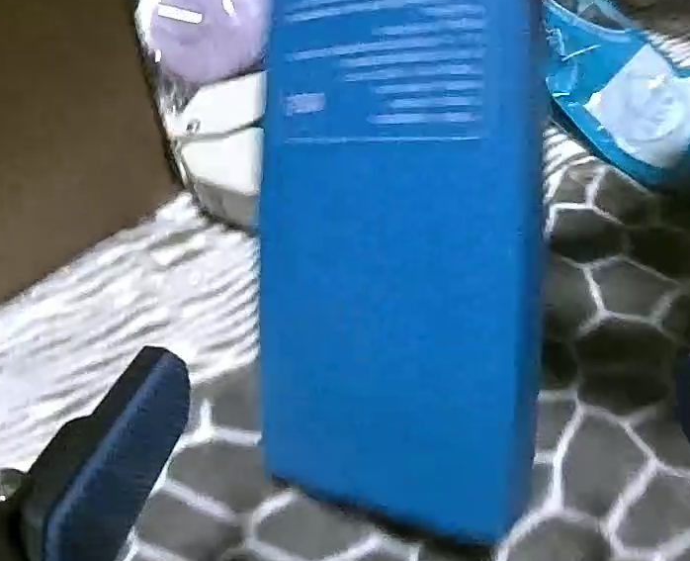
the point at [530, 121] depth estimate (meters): 0.123
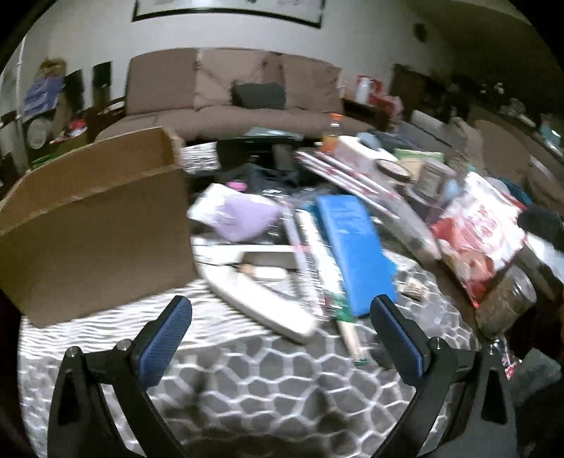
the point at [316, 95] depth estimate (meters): 1.478
